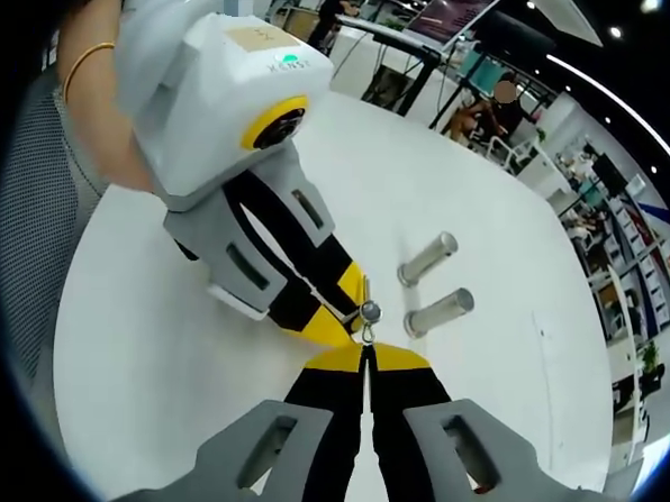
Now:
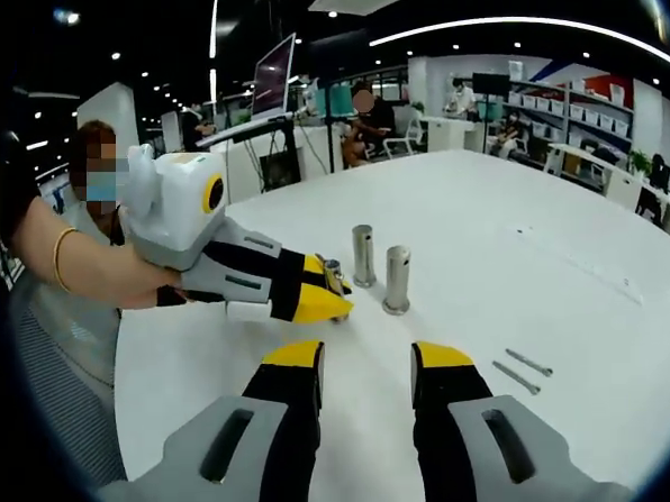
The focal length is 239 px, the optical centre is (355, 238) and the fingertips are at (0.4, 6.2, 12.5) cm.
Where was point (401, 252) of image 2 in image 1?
[469, 303]
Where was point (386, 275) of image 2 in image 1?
[435, 304]
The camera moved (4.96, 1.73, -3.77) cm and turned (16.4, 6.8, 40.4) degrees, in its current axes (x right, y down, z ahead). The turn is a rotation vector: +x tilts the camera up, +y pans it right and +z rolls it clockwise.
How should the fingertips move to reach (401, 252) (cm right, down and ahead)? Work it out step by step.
Same point in image 1: (469, 303)
Lens distortion: too large to triangulate
Depth ≈ 18.6 cm
Right of the camera = (x - centre x) * depth / focal length = (401 - 355) * 18.6 / 239 = 3.6 cm
Down from the camera = (y - centre y) * depth / focal length = (252 - 238) * 18.6 / 239 = 1.1 cm
From the fingertips = (right, down, depth) - fingertips = (3.6, 1.1, 18.6) - (0.4, 6.2, 12.5) = (3.2, -5.1, 6.1) cm
Between the fingers? no
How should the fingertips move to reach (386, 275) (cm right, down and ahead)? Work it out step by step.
Same point in image 1: (435, 304)
Lens distortion: too large to triangulate
Depth ≈ 20.2 cm
Right of the camera = (x - centre x) * depth / focal length = (386 - 355) * 20.2 / 239 = 2.6 cm
Down from the camera = (y - centre y) * depth / focal length = (275 - 238) * 20.2 / 239 = 3.1 cm
From the fingertips = (right, down, depth) - fingertips = (2.6, 3.1, 20.2) - (0.4, 6.2, 12.5) = (2.2, -3.1, 7.7) cm
Between the fingers? no
